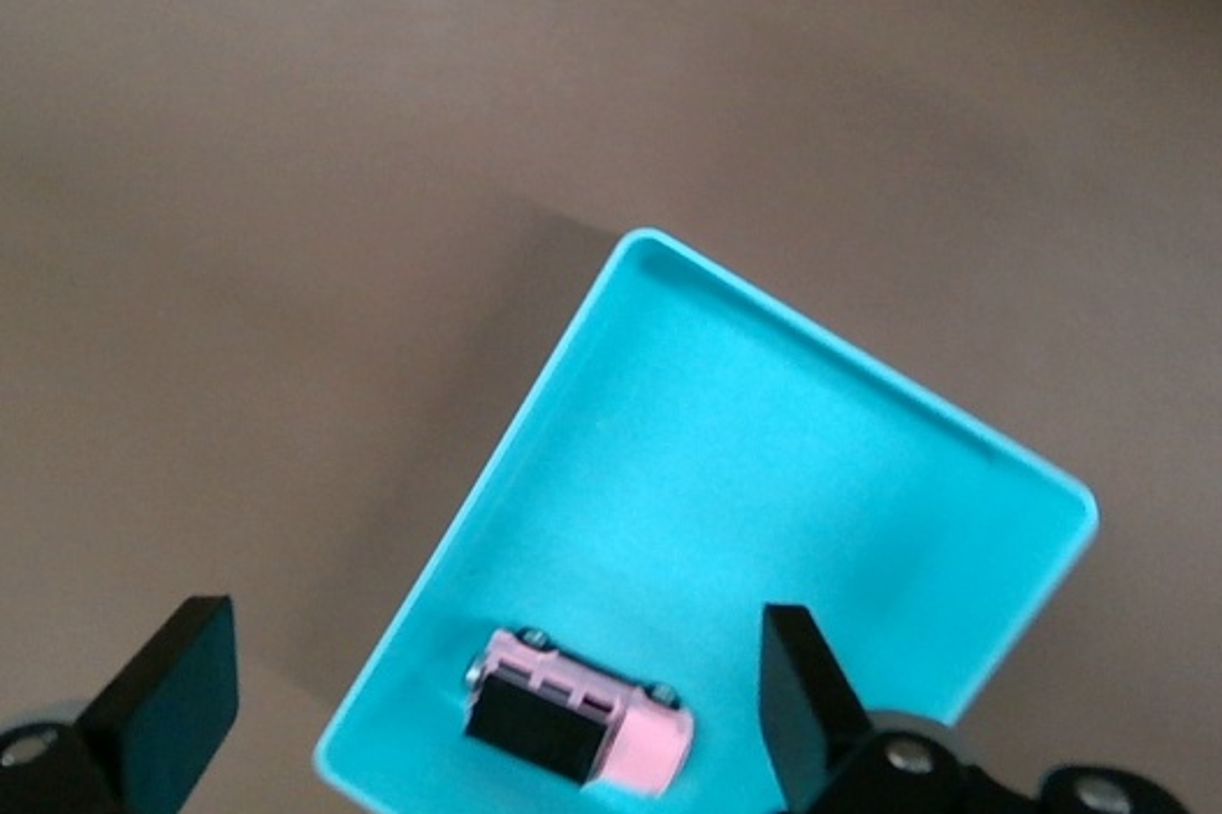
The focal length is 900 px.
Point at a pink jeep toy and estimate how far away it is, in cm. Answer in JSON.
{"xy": [555, 710], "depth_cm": 47.6}
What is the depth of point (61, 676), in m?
0.547
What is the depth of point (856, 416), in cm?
47.2
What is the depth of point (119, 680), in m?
0.122
